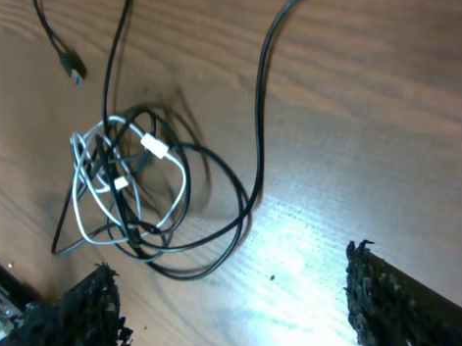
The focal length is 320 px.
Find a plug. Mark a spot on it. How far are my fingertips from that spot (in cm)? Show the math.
Where the fingertips would meet: at (221, 288), depth ≈ 9.5 cm
Plug: at (72, 62), depth ≈ 37.1 cm
Forward = object depth - fingertip depth = 37.1 - 9.5 = 27.6 cm
Right of the fingertips ≈ -17.6 cm
Down from the fingertips ≈ -16.4 cm
Straight-line distance = √(forward² + right² + down²) = √(27.6² + (-17.6)² + (-16.4)²) = 36.6 cm
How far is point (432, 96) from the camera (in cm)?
20.6
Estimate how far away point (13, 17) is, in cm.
42.4
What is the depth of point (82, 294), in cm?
7.7
